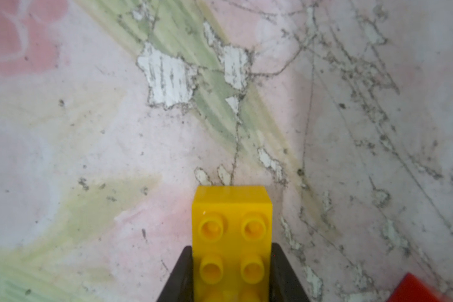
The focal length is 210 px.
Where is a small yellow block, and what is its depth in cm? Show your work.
Location: (231, 211)
Edge pixels: (193, 258), (270, 258)
Apparent size = 270 - 193 = 77 px
Physical size ≈ 3.0 cm
Distance from the camera = focal length · physical size / apparent size = 210 · 3.0 / 77 = 8.2 cm
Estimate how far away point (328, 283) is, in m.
0.109
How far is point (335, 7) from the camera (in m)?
0.091
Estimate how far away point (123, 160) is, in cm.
9.9
